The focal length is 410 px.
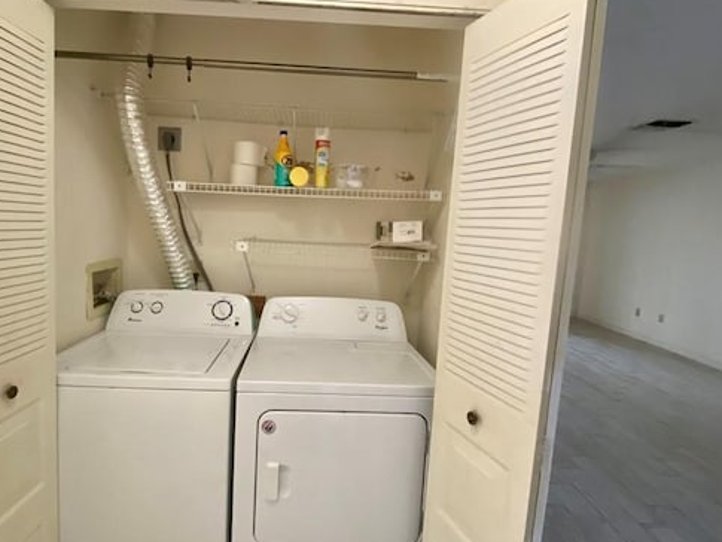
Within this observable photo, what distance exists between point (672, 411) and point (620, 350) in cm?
211

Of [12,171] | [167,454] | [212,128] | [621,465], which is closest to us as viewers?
[12,171]

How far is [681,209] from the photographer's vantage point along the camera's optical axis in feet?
19.3

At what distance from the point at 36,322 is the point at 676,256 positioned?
6995mm

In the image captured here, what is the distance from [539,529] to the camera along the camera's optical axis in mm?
1091

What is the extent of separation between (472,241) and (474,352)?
0.32 m

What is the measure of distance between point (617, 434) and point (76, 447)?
3500mm

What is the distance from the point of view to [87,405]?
52.8 inches

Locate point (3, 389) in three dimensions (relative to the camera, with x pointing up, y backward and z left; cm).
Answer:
(-34, -110, 103)

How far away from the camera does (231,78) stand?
2.10 metres

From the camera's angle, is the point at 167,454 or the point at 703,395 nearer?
the point at 167,454

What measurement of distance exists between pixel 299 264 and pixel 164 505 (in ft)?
4.17

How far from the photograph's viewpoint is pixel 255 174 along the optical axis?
2.00 m

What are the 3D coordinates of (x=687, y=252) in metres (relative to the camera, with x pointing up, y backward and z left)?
(0.25, -5.78, -4.16)

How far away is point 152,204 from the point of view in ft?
6.09

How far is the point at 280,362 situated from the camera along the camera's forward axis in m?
1.59

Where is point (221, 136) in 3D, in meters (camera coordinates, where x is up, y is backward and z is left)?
(0.72, -2.13, 0.75)

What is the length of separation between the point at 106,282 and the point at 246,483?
47.8 inches

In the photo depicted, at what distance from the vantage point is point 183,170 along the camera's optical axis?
6.99ft

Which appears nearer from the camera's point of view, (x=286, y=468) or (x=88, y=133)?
(x=286, y=468)

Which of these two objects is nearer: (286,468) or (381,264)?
(286,468)

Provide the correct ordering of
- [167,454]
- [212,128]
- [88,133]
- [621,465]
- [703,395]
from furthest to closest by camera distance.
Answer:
[703,395] > [621,465] > [212,128] > [88,133] > [167,454]

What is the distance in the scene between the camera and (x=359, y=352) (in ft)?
6.03
